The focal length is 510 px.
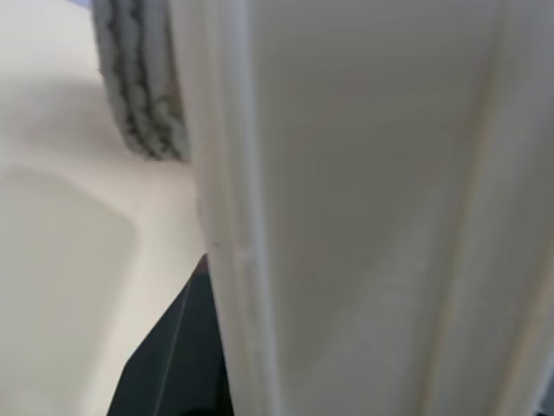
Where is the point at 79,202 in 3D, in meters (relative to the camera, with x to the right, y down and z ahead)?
(-0.110, -0.003, 0.285)

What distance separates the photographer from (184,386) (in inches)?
2.36

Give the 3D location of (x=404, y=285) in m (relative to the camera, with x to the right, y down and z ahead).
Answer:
(0.014, 0.008, 0.053)

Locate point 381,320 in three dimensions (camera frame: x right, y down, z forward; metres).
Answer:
(0.011, 0.012, 0.054)

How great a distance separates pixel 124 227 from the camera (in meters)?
0.28

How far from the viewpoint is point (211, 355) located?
0.209 ft

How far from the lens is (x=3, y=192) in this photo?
0.27m

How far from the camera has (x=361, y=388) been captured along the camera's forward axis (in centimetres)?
5.5

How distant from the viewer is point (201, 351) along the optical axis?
0.211ft

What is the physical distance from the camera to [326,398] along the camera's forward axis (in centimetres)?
5.5

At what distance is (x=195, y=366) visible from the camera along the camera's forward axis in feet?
0.20

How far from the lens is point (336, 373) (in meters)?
0.06

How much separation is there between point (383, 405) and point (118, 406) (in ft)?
0.10
